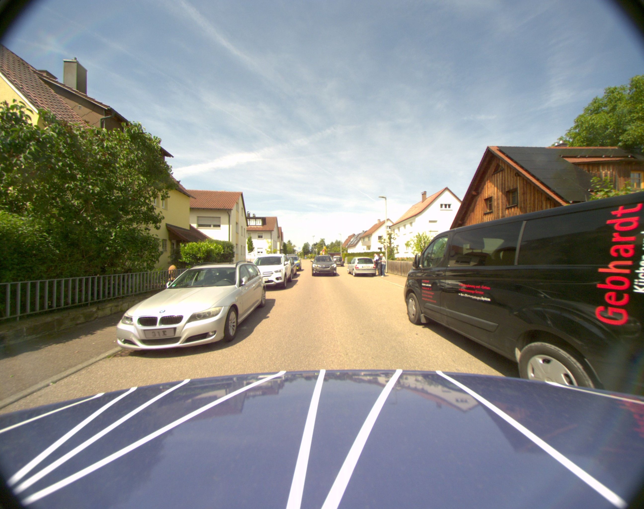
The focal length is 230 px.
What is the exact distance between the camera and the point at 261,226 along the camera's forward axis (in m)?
43.6

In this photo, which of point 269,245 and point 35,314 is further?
point 269,245

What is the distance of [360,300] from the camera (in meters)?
8.20

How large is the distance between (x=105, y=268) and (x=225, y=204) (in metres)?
20.6

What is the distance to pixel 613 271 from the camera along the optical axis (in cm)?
167

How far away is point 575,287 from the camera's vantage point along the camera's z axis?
1895 mm

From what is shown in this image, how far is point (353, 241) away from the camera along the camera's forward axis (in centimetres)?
7550

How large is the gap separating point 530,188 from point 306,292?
15711 mm

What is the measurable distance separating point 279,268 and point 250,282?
15.3ft

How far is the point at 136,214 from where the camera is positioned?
7.53 metres

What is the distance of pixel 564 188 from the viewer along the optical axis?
41.3ft

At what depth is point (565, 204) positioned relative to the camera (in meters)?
11.9

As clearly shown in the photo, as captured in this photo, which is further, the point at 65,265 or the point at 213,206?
the point at 213,206

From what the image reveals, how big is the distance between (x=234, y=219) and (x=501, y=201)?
2548 centimetres

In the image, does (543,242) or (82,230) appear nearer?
(543,242)

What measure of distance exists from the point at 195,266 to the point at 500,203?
20.7 metres

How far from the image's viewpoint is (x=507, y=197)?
16178 mm

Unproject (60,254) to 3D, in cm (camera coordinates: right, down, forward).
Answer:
(-560, -5, 481)

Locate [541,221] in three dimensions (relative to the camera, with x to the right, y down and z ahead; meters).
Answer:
(13.30, -2.16, 13.80)

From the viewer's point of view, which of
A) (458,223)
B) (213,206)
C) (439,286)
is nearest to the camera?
(439,286)

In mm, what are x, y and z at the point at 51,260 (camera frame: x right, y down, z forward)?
(-5518, 63, 4595)

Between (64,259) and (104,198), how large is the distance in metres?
1.76

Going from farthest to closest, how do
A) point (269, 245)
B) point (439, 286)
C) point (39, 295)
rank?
1. point (269, 245)
2. point (39, 295)
3. point (439, 286)
